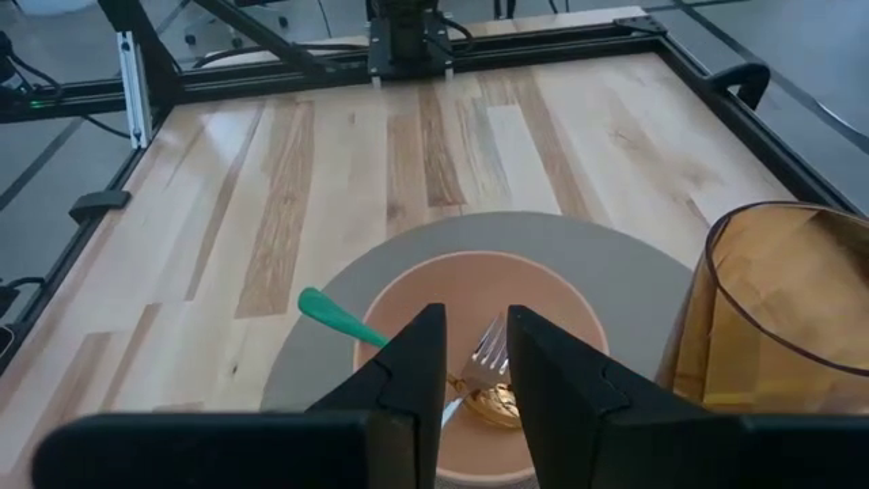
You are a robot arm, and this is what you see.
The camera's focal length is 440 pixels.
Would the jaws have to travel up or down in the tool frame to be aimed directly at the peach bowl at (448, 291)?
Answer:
Down.
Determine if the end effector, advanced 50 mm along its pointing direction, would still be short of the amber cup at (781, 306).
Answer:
Yes.
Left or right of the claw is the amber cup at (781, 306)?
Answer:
Right.
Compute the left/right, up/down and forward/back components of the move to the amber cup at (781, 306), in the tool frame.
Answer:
Right by 160 mm / down by 48 mm / forward by 97 mm.
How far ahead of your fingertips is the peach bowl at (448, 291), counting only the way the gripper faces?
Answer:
182 mm.
